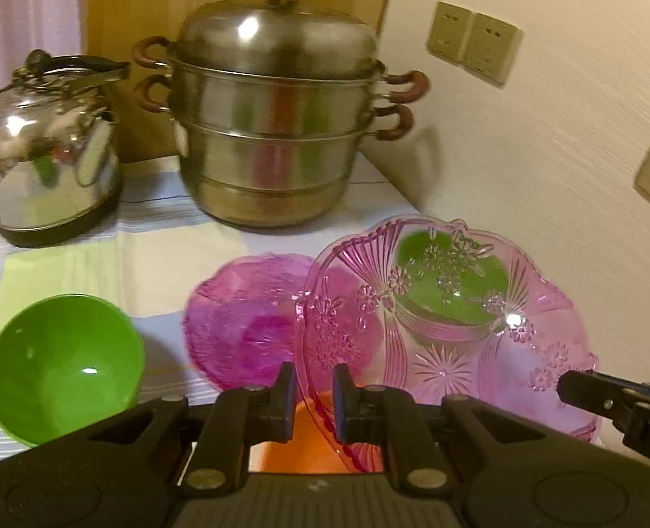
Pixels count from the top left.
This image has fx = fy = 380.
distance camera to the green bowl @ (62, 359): 28.8 cm.
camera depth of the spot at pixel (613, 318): 33.3 cm.
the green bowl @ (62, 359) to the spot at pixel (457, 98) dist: 59.9 cm.
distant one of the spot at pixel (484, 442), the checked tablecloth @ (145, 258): The checked tablecloth @ (145, 258).
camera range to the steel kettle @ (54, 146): 35.5 cm.
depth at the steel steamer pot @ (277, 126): 39.6 cm.
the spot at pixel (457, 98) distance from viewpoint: 49.9 cm.
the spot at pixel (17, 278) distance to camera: 36.3 cm.
